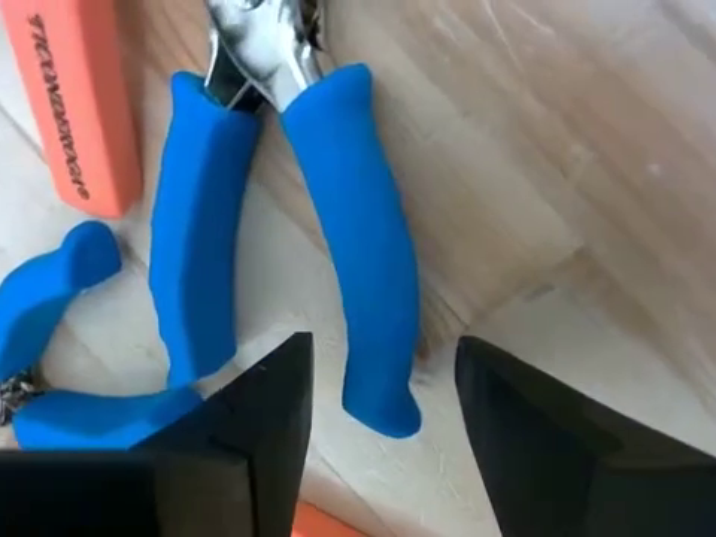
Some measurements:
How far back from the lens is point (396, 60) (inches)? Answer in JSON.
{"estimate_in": 3.5}

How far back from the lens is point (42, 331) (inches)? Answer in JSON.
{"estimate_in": 5.6}

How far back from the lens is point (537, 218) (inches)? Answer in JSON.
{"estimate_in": 3.6}

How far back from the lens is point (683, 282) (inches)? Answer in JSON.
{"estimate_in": 3.4}

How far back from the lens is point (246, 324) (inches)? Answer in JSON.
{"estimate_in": 4.7}

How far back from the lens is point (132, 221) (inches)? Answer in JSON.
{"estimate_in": 4.8}

